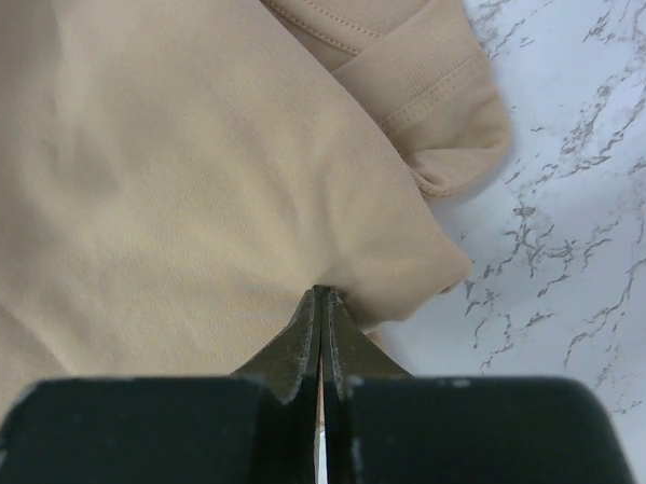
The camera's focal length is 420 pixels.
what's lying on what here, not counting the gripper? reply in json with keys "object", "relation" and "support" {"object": "fabric", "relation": "on", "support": "marbled surface"}
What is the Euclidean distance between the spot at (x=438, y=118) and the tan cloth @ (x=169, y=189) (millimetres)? approx. 97 millimeters
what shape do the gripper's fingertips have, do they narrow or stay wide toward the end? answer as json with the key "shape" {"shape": "narrow to a point"}
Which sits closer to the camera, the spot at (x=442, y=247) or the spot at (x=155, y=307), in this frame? the spot at (x=442, y=247)
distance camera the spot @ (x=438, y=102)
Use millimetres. approx. 141 millimeters
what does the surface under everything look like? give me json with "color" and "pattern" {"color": "white", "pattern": "gray marble-like veins"}
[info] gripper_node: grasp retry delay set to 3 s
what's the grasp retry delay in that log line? 3 s
